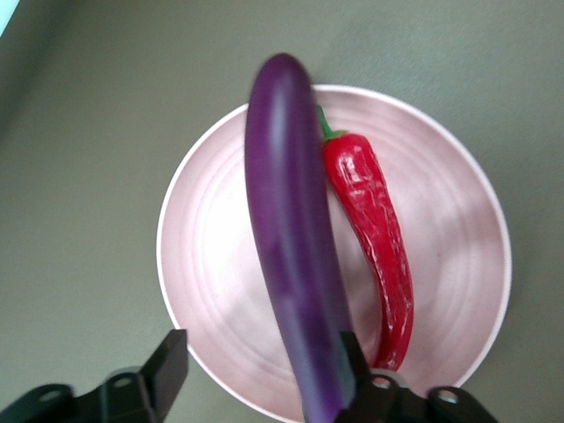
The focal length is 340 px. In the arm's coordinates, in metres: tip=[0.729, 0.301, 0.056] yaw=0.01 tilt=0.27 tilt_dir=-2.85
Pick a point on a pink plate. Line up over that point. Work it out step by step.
Pink plate: pixel (443, 196)
Going straight down, the gripper lands at: (294, 294)
Gap right in the picture ≈ 0.086 m
Gap up in the picture ≈ 0.066 m
Picture right, in the arm's axes = (cos(yaw), sin(yaw)) = (cos(0.01), sin(0.01)) = (1.000, 0.010)
Picture up, in the arm's axes = (-sin(yaw), cos(yaw)) = (-0.010, 1.000)
Move = gap right × picture right + gap up × picture up = 0.086 × (1.000, 0.010) + 0.066 × (-0.010, 1.000) = (0.085, 0.067) m
Target = tip + move = (0.729, 0.301) + (0.085, 0.067) = (0.814, 0.368) m
Length of the move = √(0.085² + 0.067²) = 0.108 m
Lined up to begin with (within 0.02 m)? 0.108 ≥ 0.02, so no
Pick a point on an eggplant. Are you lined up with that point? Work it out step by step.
Eggplant: pixel (285, 174)
Going straight down, the gripper lands at: (294, 294)
Gap right in the picture ≈ 0.012 m (measured parallel to the ground, though from here the point appears left of the landing spot)
Gap up in the picture ≈ 0.081 m
Picture right, in the arm's axes = (cos(yaw), sin(yaw)) = (cos(0.01), sin(0.01)) = (1.000, 0.010)
Picture up, in the arm's axes = (-sin(yaw), cos(yaw)) = (-0.010, 1.000)
Move = gap right × picture right + gap up × picture up = 0.012 × (1.000, 0.010) + 0.081 × (-0.010, 1.000) = (0.011, 0.081) m
Target = tip + move = (0.729, 0.301) + (0.011, 0.081) = (0.740, 0.382) m
Length of the move = √(0.011² + 0.081²) = 0.082 m
Lined up (within 0.02 m)? 0.082 ≥ 0.02, so no
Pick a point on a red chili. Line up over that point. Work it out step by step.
Red chili: pixel (353, 171)
Going straight down, the gripper lands at: (294, 294)
Gap right in the picture ≈ 0.039 m
Gap up in the picture ≈ 0.081 m
Picture right, in the arm's axes = (cos(yaw), sin(yaw)) = (cos(0.01), sin(0.01)) = (1.000, 0.010)
Picture up, in the arm's axes = (-sin(yaw), cos(yaw)) = (-0.010, 1.000)
Move = gap right × picture right + gap up × picture up = 0.039 × (1.000, 0.010) + 0.081 × (-0.010, 1.000) = (0.038, 0.081) m
Target = tip + move = (0.729, 0.301) + (0.038, 0.081) = (0.767, 0.382) m
Length of the move = √(0.038² + 0.081²) = 0.089 m
Lined up to begin with (within 0.02 m)? 0.089 ≥ 0.02, so no
